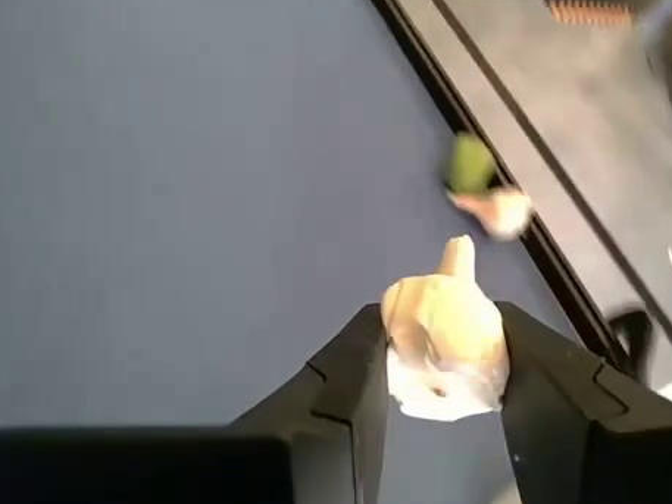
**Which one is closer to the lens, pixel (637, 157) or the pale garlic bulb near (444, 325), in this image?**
The pale garlic bulb near (444, 325).

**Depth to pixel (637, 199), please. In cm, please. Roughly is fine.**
186 cm.

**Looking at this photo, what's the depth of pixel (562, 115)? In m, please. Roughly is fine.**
1.98 m.

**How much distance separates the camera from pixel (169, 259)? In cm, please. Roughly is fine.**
36 cm.

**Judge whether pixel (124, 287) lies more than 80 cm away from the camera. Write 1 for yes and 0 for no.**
0

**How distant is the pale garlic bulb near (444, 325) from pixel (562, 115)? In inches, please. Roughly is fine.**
87 in.

